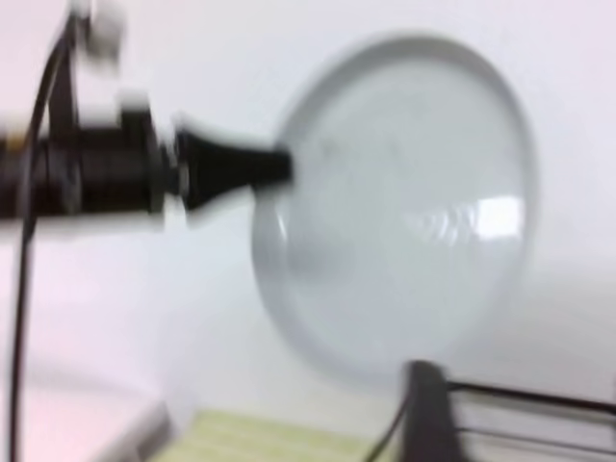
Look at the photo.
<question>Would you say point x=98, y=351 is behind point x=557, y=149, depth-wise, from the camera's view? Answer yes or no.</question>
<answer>Yes</answer>
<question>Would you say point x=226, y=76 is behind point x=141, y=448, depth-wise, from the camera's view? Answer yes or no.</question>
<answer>No</answer>
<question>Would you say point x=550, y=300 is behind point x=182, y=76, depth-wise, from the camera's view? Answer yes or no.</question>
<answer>No</answer>
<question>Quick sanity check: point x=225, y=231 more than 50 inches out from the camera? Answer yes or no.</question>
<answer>No</answer>
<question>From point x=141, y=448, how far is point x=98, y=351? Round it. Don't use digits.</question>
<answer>Nine inches</answer>
